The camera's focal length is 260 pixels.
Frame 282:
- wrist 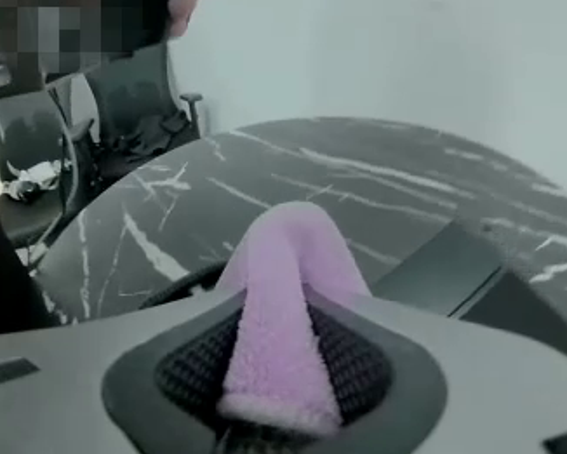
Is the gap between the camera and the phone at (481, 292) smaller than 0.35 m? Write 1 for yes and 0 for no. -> 1
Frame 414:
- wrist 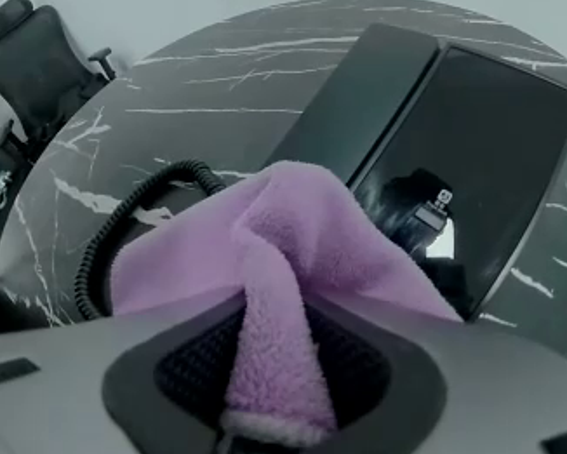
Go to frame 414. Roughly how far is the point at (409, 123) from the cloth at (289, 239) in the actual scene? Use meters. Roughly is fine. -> 0.07
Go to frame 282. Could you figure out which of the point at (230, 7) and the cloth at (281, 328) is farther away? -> point at (230, 7)
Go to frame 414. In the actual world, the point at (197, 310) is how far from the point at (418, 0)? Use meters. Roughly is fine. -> 0.60
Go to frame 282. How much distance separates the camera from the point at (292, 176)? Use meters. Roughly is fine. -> 0.42
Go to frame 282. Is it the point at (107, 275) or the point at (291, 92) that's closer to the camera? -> point at (107, 275)
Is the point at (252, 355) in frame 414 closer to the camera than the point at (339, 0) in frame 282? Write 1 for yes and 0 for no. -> 1
